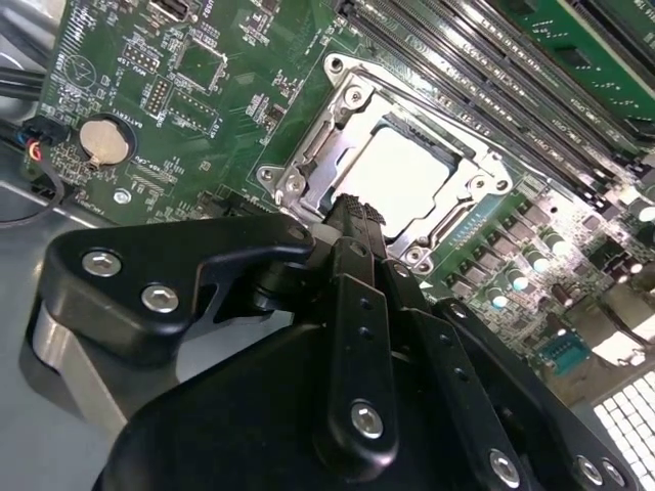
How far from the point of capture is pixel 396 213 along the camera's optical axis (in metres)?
0.189

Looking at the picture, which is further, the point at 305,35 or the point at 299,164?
the point at 299,164

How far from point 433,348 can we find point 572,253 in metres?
0.163

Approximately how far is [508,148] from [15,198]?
0.219 metres

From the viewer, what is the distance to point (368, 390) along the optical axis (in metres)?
0.068

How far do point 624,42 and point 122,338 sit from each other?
0.627 feet

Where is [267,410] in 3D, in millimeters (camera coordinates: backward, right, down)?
(-64, -9, 27)

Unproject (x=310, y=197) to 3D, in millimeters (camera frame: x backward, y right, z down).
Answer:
(-184, -7, -21)

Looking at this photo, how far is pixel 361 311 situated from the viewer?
8.9 cm

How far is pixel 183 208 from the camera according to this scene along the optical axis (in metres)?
0.195

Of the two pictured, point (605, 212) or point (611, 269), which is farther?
point (611, 269)

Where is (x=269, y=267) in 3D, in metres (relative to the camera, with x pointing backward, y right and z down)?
(-0.104, -0.014, 0.006)

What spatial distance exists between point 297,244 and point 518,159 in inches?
5.01

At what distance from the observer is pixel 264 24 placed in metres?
0.154

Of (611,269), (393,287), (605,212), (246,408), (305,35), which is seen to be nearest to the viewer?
(246,408)

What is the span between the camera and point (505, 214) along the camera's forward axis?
0.198m

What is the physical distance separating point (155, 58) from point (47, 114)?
0.179 ft

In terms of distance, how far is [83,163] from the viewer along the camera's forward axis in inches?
7.17

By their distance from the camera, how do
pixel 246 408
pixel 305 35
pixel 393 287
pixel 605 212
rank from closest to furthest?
1. pixel 246 408
2. pixel 393 287
3. pixel 305 35
4. pixel 605 212

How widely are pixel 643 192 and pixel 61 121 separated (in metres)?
0.267

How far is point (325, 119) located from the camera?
0.551 ft

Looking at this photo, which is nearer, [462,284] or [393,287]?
[393,287]

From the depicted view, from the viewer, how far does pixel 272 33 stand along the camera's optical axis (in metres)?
0.155
